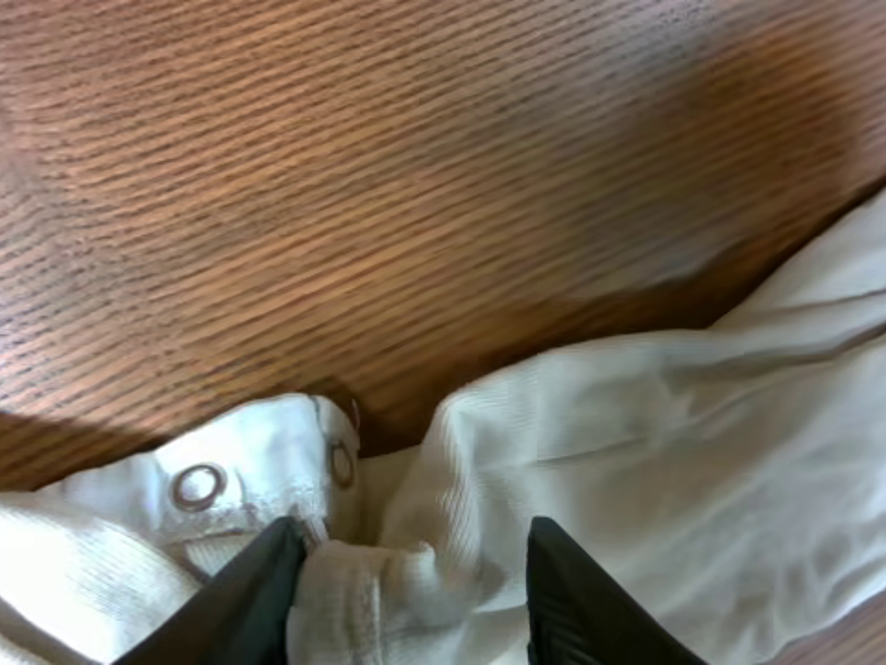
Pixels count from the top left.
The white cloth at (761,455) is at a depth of 15.0 cm.
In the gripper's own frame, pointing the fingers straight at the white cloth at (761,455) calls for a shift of 8.6 cm to the right and 2.1 cm down.
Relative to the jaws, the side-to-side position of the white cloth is 8.6 cm to the right.
